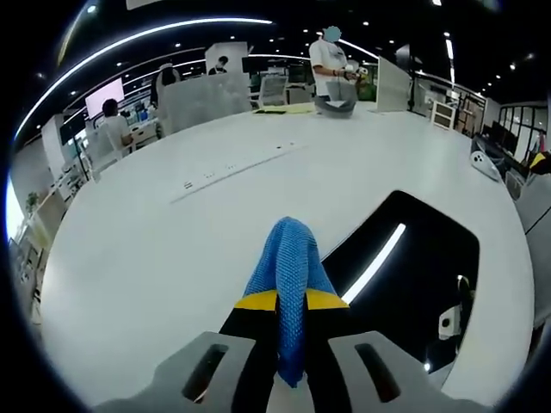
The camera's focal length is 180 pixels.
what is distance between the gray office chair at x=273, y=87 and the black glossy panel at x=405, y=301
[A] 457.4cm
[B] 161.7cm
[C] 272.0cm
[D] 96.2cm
C

